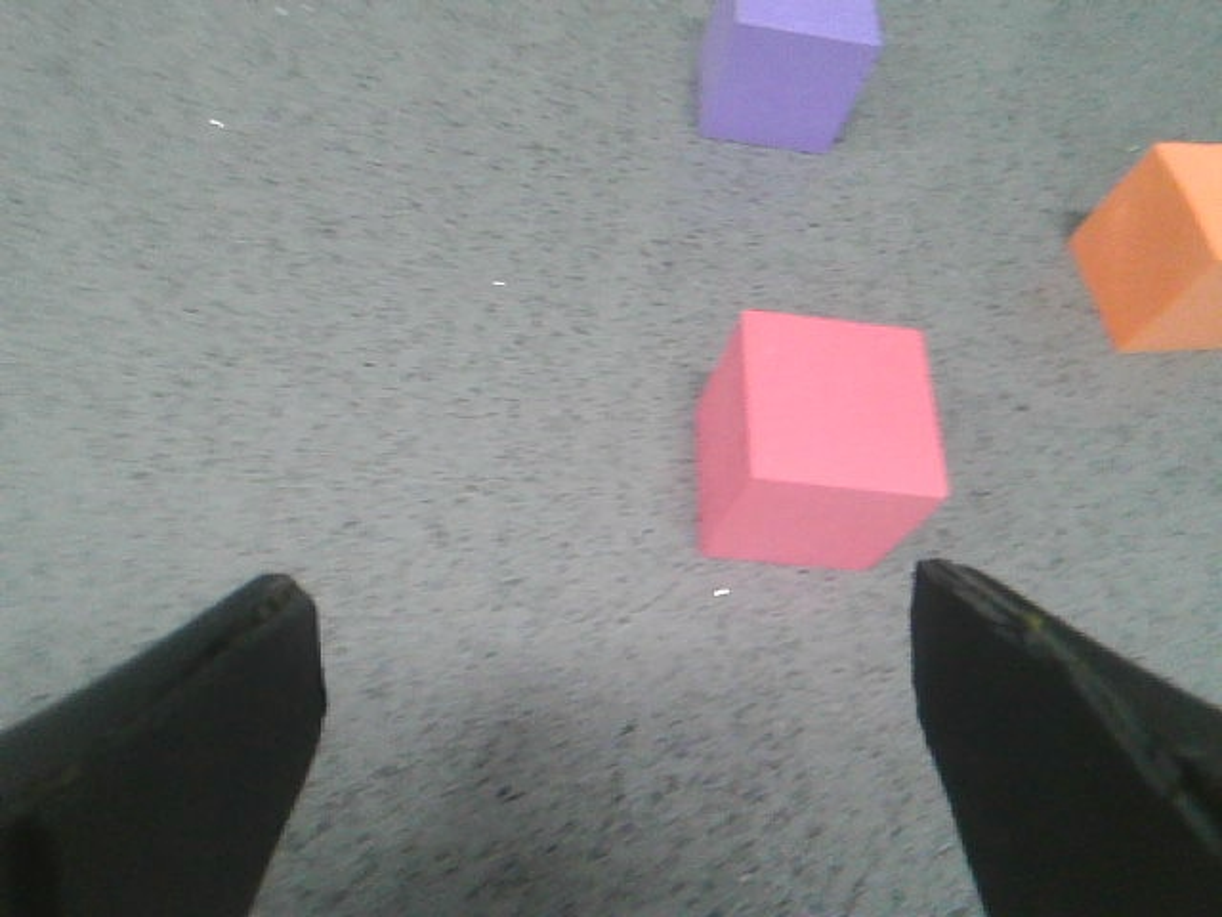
- How wide do my fingers need to spread to hold the red-pink cube at pixel (816, 419)? No need to be exact. Answer in a sentence.
- The breadth of the red-pink cube at pixel (816, 419) is about 8 centimetres.
- Tell me which of the purple cube at pixel (787, 65) and the red-pink cube at pixel (816, 419) is more distant from the lens. Answer in a sentence.
- Comparing the red-pink cube at pixel (816, 419) and the purple cube at pixel (787, 65), the more distant object is the purple cube.
- Not the pixel distance, the real one: how far is the red-pink cube at pixel (816, 419) from the orange cube at pixel (1148, 249)? No need to be exact. Answer in a sentence.
- distance from the red-pink cube at pixel (816, 419) to the orange cube at pixel (1148, 249) is roughly 20 centimetres
- How much distance separates the camera from the orange cube at pixel (1148, 249)? No need to be exact. Answer in a sentence.
- The range from the camera to the orange cube at pixel (1148, 249) is 38 centimetres.
